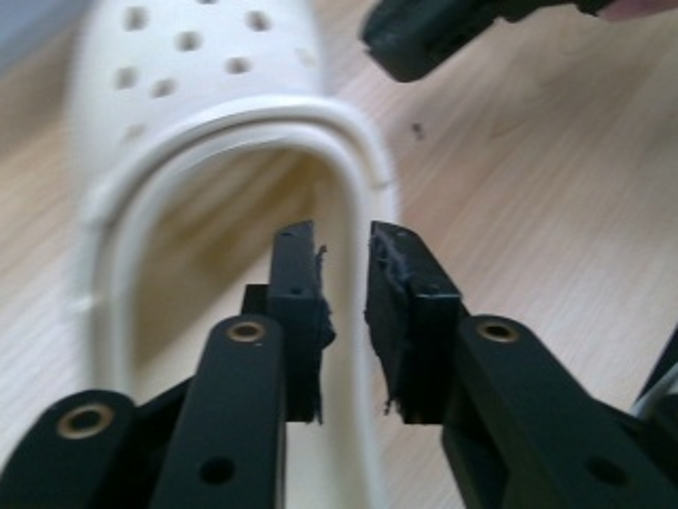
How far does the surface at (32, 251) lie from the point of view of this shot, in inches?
Around 7.0 inches
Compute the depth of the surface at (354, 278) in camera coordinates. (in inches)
Around 6.4 inches
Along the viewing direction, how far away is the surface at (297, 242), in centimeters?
Around 9.9 centimeters
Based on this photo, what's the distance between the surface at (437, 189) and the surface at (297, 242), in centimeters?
Around 14.4 centimeters
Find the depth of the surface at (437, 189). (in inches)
Around 9.0 inches
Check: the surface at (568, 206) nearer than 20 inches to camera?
Yep
